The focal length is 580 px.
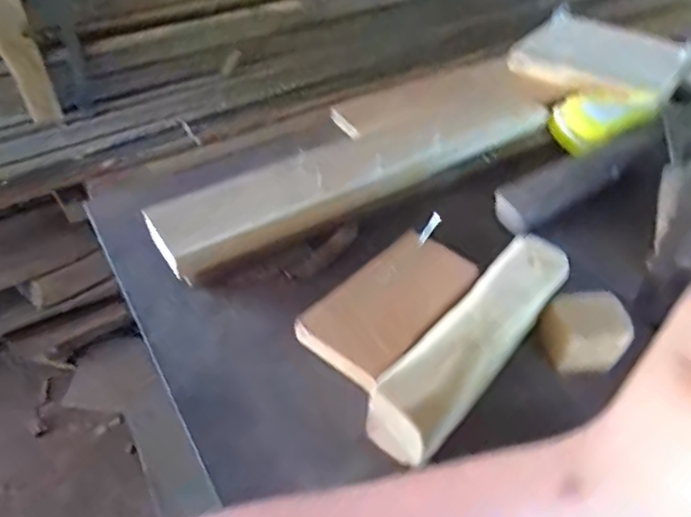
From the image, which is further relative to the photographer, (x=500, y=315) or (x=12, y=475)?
(x=12, y=475)

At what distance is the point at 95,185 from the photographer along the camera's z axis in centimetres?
137.0

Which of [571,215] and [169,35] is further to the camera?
[169,35]

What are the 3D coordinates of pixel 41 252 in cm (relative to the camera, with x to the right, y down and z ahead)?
(-69.8, -1.4, 135.5)

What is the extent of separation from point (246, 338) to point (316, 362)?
5.6cm

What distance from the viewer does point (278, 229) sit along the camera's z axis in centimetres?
46.1

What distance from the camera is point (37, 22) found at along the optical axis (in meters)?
1.276

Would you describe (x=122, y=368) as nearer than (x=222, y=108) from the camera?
Yes

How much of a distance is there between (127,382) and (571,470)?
1.138m

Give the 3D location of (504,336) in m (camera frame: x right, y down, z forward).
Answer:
(0.100, 0.049, 0.359)

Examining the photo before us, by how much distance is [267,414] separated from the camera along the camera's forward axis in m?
0.377

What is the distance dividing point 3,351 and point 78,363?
0.486 feet

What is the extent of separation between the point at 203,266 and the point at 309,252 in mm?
83

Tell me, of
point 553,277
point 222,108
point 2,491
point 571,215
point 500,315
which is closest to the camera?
point 500,315

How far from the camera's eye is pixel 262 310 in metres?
0.436

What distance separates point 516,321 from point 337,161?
0.216 metres

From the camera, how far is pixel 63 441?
118.0 cm

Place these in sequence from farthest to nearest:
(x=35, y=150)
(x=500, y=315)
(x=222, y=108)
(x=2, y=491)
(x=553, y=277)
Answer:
(x=222, y=108) > (x=35, y=150) > (x=2, y=491) > (x=553, y=277) > (x=500, y=315)

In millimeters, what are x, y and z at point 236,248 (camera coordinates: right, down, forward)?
(-84, -8, 451)

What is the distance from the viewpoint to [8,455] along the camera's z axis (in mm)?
1170

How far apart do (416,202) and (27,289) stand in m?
1.019

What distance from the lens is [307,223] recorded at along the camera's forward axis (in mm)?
467

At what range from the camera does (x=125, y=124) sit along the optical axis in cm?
132.3
